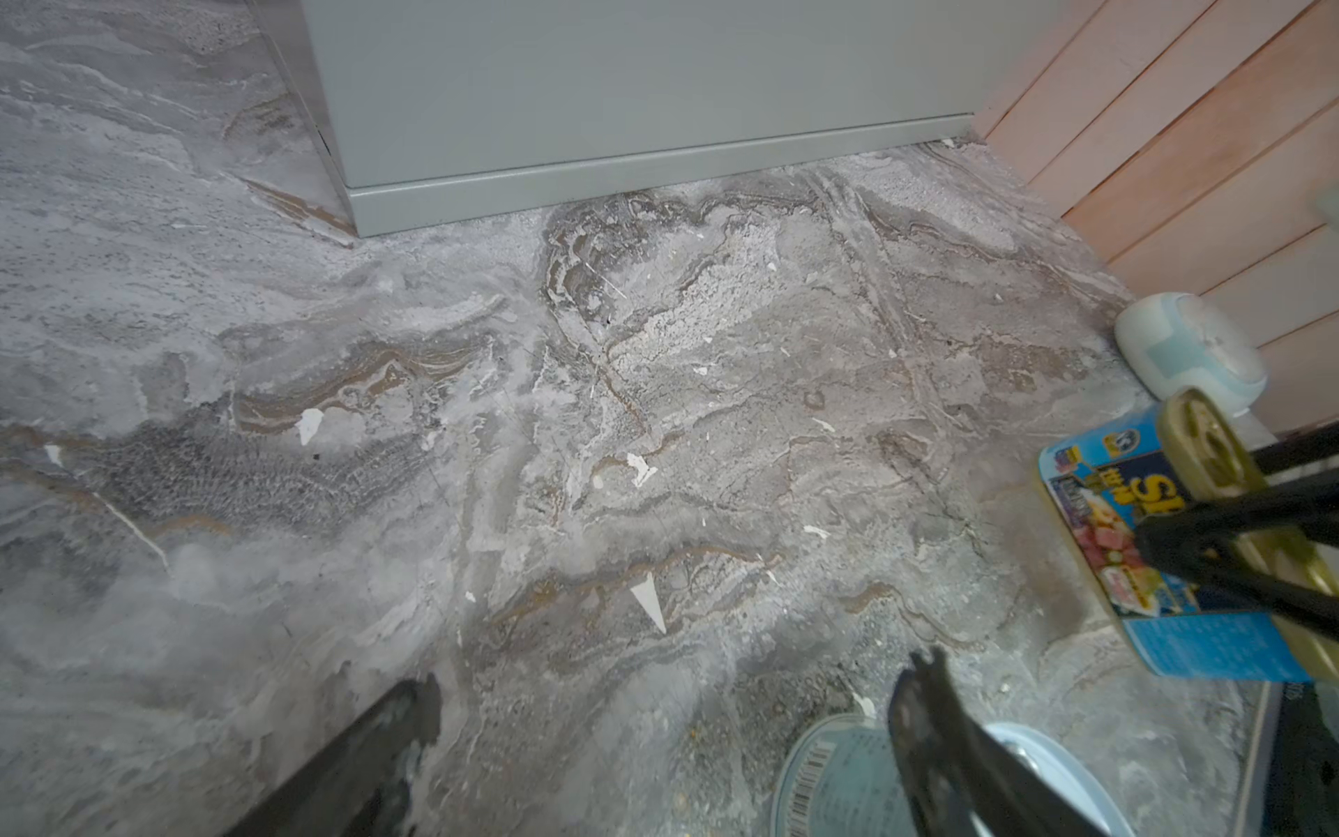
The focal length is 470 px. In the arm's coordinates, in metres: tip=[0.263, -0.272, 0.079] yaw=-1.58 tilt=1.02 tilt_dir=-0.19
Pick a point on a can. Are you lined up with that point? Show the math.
Can: pixel (1164, 457)
Spot straight below the gripper: (589, 711)
Error right in the image ≈ 0.201 m
Error up in the image ≈ 0.077 m
Image right, in the arm's axes = (cos(yaw), sin(yaw)) = (cos(-1.58), sin(-1.58)) = (-0.009, -1.000)
Image up, in the arm's axes = (-sin(yaw), cos(yaw)) = (1.000, -0.009)
Move = error right · image right + error up · image up = 0.201 · (-0.009, -1.000) + 0.077 · (1.000, -0.009) = (0.075, -0.202) m
New position = tip + move = (0.263, -0.272) + (0.075, -0.202) = (0.338, -0.474) m
Distance to move = √(0.075² + (-0.202)²) = 0.215 m
Lined up (within 0.02 m)? 0.215 ≥ 0.02, so no
